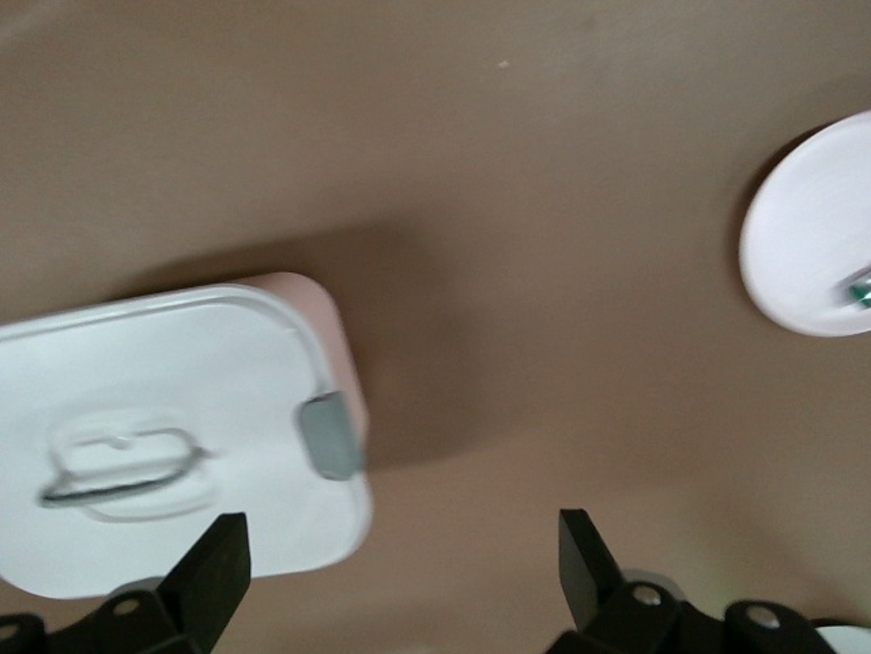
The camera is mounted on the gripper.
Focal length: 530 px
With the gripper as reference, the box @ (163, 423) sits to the left.
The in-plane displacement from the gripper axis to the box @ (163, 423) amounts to 18.2 cm left and 3.1 cm down.
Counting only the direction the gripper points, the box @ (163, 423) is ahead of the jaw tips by 20.8 cm.
